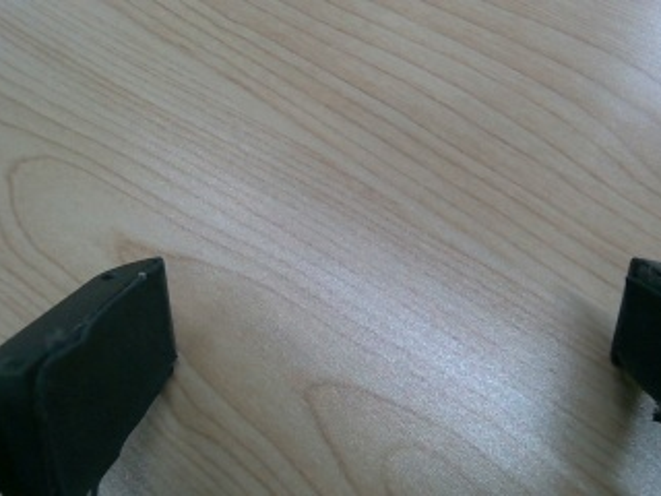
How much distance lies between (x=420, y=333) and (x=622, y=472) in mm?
46

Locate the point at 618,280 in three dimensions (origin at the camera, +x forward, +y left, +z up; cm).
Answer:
(10.0, -6.7, -0.7)

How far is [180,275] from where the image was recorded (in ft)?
0.348

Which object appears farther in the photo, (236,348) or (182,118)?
(182,118)

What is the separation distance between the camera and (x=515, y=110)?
0.124 meters

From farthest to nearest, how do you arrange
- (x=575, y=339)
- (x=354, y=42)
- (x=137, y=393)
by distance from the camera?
(x=354, y=42), (x=575, y=339), (x=137, y=393)

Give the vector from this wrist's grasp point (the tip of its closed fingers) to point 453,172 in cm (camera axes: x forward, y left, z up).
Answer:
(0.4, -1.8, 2.6)

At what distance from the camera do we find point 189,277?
106 mm

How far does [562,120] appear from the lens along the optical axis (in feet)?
0.399

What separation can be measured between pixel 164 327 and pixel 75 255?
4.4 cm

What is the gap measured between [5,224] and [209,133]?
5.5 cm

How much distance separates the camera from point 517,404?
0.294 feet

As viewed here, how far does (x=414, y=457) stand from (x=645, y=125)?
0.109 m

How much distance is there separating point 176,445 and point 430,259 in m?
0.067

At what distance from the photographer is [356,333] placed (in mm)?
98

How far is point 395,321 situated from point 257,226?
0.041m

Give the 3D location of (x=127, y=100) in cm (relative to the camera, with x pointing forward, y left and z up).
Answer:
(13.2, 5.9, 4.3)

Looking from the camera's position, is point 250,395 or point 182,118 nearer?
point 250,395

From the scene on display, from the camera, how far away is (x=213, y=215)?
0.113 meters

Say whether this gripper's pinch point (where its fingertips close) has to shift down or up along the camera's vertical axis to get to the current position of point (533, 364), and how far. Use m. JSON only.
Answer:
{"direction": "down", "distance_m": 0.018}

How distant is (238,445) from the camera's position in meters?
0.089

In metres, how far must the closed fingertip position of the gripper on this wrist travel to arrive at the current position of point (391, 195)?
0.020

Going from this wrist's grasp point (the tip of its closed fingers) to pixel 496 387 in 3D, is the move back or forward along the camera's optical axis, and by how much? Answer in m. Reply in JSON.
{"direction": "back", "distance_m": 0.020}

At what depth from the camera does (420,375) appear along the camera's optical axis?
93mm

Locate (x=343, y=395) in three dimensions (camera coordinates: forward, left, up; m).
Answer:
(0.092, -0.003, -0.030)

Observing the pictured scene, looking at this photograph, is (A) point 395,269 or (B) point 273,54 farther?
(B) point 273,54

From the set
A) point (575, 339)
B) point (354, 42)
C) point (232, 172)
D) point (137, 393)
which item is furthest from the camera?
point (354, 42)
